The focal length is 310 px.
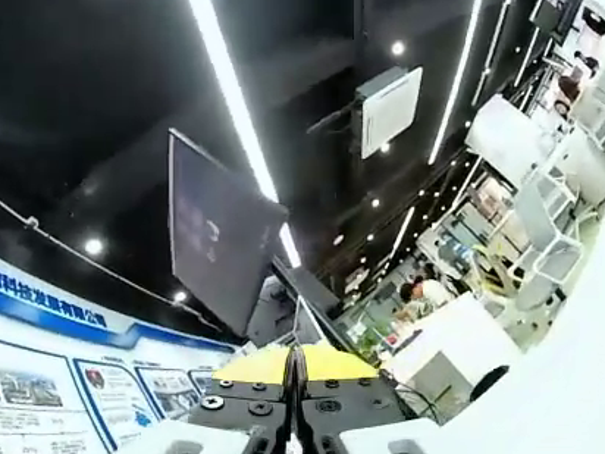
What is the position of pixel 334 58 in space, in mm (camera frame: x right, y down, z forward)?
(318, -1641, 2687)

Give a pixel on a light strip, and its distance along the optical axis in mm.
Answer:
(206, 13), 1304 mm

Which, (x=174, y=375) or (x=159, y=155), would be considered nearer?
(x=159, y=155)

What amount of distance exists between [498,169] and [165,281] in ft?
20.93

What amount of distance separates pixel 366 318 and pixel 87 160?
485.8cm

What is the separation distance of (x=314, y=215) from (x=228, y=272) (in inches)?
143.22

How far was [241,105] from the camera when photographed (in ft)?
6.42

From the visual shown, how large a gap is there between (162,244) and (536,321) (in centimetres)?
359.2

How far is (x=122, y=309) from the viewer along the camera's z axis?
2.85 meters

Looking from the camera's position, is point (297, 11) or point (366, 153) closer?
point (297, 11)

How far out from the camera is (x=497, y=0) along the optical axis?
309.3 centimetres

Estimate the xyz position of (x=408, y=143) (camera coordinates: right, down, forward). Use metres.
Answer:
(1.672, -1.290, 4.513)

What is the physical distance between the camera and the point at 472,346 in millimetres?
1569

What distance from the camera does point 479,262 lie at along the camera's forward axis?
2.27 m

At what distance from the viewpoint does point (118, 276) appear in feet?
9.36

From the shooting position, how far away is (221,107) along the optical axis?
7.924ft

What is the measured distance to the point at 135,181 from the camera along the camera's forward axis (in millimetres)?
2385

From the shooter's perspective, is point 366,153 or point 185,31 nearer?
point 185,31
